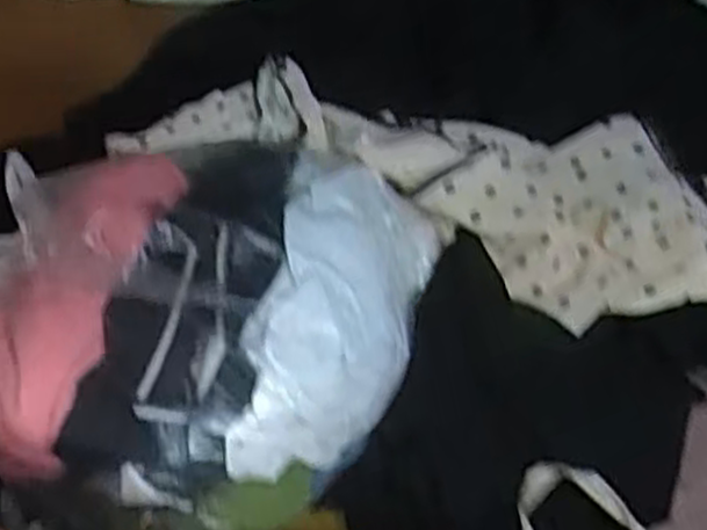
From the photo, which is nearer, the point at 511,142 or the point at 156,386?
the point at 156,386

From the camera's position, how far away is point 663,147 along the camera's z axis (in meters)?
0.626

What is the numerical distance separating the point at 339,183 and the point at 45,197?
18.0cm

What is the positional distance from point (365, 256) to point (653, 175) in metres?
0.192

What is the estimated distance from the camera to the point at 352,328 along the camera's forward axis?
54.5 centimetres

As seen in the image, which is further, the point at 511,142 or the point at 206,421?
the point at 511,142

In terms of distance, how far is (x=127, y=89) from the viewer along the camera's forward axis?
94.0 cm

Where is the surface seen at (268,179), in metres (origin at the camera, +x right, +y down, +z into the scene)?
(-0.052, -0.052, 0.566)

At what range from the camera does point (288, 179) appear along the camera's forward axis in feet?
1.901

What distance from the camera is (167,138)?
672 millimetres

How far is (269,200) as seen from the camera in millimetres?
556

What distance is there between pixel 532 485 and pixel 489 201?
0.610ft

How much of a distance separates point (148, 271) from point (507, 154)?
253 millimetres

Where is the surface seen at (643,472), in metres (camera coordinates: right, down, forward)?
(0.190, 0.136, 0.615)

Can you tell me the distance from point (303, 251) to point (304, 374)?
0.241ft

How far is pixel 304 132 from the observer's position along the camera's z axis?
663 mm

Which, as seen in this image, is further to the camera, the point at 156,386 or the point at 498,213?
the point at 498,213

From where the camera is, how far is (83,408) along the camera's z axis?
1.727ft

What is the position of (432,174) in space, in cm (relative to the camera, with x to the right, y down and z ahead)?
(5.2, -6.0, 62.0)

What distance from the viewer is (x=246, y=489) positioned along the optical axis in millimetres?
532

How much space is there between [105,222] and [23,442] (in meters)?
0.138

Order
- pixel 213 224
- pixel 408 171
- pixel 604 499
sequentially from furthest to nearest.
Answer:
pixel 408 171 → pixel 213 224 → pixel 604 499

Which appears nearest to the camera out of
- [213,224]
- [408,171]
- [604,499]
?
[604,499]
